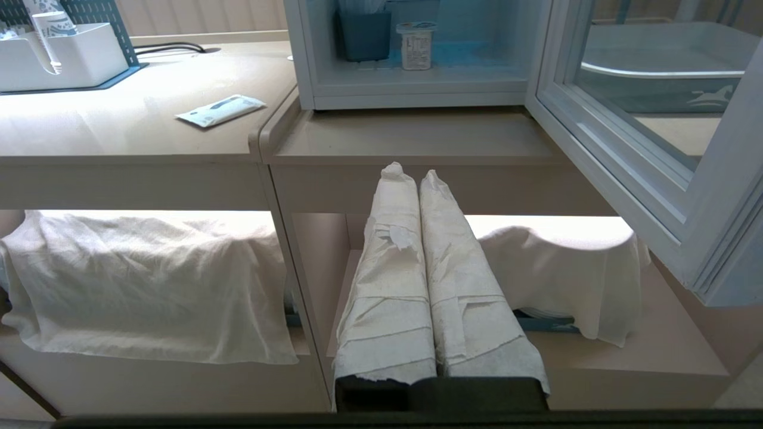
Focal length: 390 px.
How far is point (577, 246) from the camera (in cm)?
72.1
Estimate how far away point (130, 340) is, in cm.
90.2
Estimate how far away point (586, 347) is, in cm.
83.8
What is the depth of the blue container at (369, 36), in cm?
66.6
